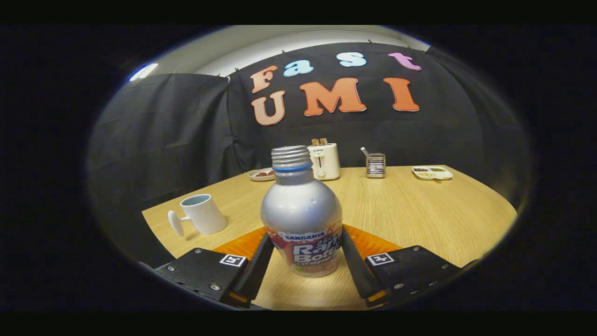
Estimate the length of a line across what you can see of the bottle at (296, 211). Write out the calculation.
True span: about 6.0 cm
Opposite edges: (260, 211), (341, 211)
Apparent span = 341 - 260 = 81 px
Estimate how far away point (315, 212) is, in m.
0.097
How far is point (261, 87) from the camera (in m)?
0.895
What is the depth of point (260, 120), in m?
0.986
